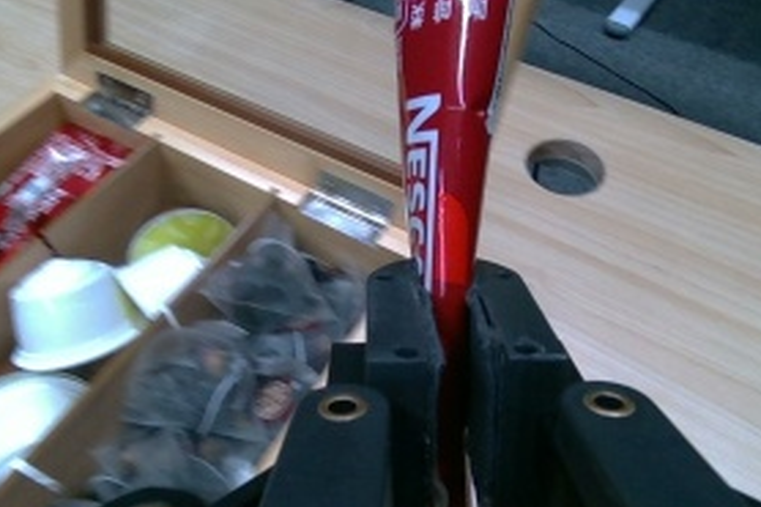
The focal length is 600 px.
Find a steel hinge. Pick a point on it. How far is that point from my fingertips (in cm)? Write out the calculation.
Where the fingertips would meet: pixel (435, 300), depth ≈ 11.2 cm
Steel hinge: pixel (346, 206), depth ≈ 25.5 cm
Ahead = object depth − fingertip depth = 25.5 − 11.2 = 14.3 cm
Right of the fingertips ≈ -2.7 cm
Down from the fingertips ≈ -3.2 cm
Total distance = √(ahead² + right² + down²) = √(14.3² + (-2.7)² + (-3.2)²) = 14.9 cm
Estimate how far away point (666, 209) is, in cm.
35.4
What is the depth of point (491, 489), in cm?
7.8
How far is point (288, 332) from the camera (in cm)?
23.5
